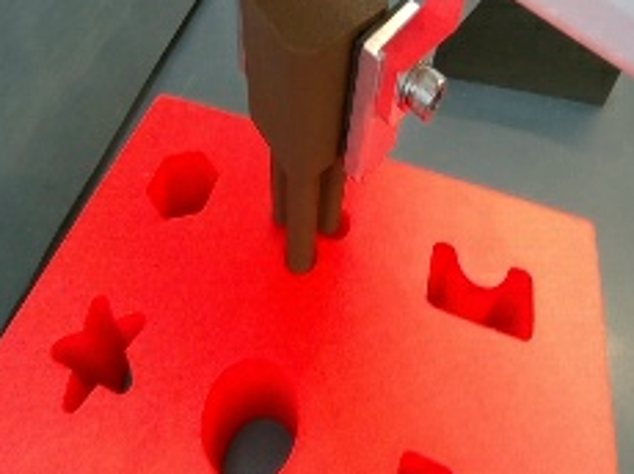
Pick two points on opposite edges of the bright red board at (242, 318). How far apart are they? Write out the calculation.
True size ≈ 24.1 cm
Edges: (17, 318), (602, 318)
Size in the image = 602 - 17 = 585 px
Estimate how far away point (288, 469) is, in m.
0.148
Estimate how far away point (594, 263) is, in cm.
18.3
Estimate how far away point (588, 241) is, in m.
0.188
